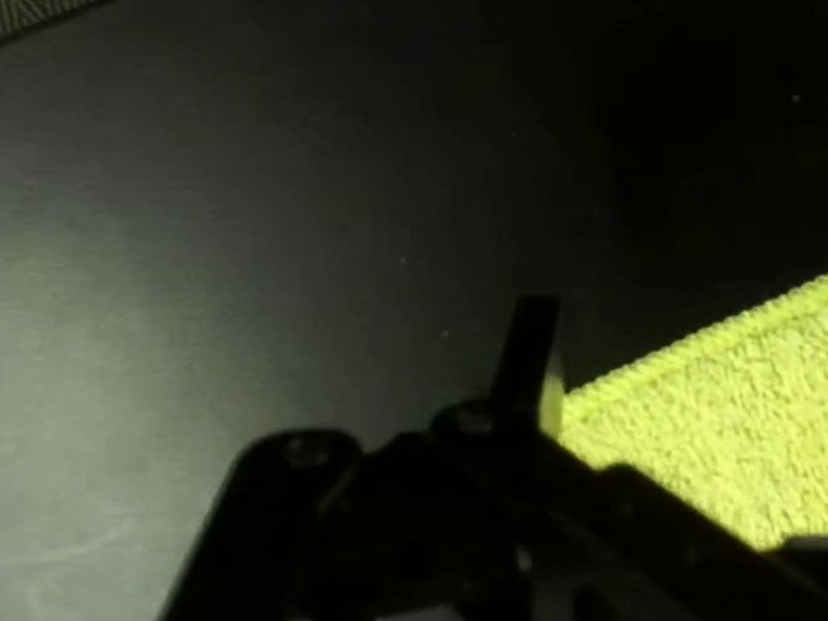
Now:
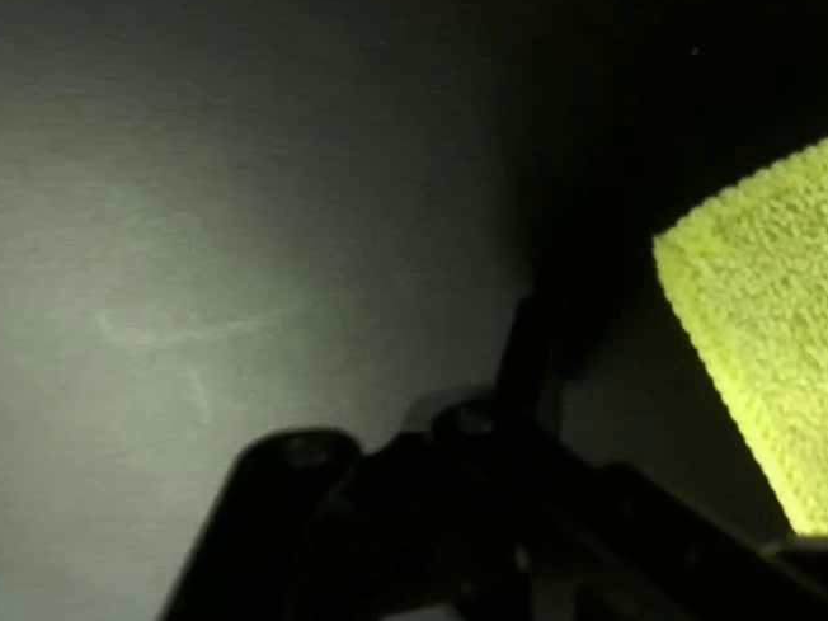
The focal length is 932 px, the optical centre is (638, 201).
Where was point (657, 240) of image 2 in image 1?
hidden
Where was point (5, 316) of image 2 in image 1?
out of view
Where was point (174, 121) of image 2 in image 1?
[24, 388]
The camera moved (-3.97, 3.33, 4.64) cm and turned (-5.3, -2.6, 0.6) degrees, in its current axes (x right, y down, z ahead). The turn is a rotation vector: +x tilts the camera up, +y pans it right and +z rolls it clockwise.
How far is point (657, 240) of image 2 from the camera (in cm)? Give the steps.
Same point in image 1: hidden, so can't triangulate
Depth by eye ≈ 15.5 cm
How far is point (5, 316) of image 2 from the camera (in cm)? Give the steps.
Same point in image 1: out of view, so can't triangulate
Depth by eye ≈ 15.3 cm
